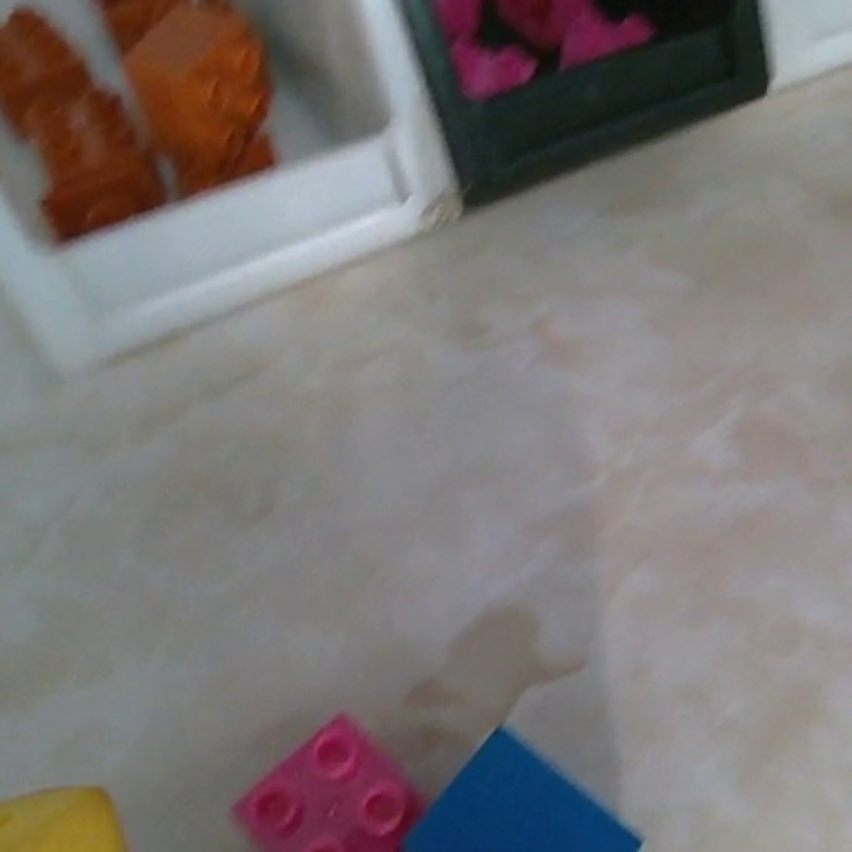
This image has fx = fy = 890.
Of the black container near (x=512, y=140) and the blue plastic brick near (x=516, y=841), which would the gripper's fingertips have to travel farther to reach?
black container
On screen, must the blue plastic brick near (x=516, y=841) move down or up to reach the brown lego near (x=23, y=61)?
up
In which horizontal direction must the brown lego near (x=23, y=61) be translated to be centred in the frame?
right
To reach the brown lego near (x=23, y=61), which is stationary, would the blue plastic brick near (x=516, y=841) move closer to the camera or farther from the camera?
farther
